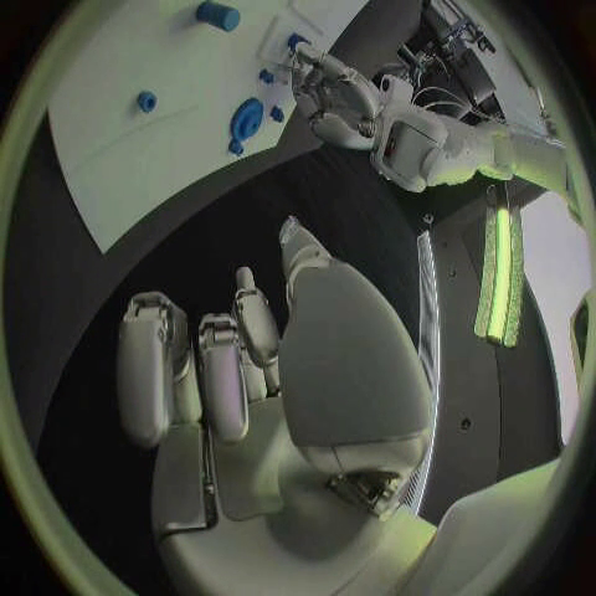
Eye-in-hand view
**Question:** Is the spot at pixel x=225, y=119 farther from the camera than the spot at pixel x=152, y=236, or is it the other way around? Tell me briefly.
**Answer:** The spot at pixel x=152, y=236 is further.

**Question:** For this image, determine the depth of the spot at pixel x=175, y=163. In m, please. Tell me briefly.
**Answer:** About 0.16 m from the camera.

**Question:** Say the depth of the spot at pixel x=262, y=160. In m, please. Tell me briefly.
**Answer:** 0.37 m, roughly.

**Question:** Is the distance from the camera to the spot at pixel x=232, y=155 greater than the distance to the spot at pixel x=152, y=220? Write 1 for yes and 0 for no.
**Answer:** 1

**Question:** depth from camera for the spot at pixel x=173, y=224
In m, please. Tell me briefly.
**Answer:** Approximately 0.25 m.

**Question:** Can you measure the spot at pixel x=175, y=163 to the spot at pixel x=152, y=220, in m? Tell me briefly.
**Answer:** 0.09 m or so.

